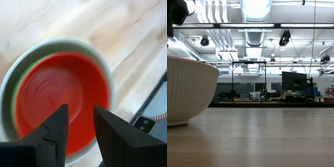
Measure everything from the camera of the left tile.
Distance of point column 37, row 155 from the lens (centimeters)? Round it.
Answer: Looks like 4 centimeters.
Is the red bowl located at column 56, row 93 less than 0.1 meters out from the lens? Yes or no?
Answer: No.
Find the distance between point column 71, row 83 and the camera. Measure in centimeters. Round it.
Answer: I'd estimate 21 centimeters.
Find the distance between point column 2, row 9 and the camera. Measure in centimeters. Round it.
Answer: That's 18 centimeters.
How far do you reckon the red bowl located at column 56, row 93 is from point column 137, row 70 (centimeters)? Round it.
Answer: About 24 centimeters.
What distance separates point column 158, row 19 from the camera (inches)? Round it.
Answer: Depth: 16 inches.
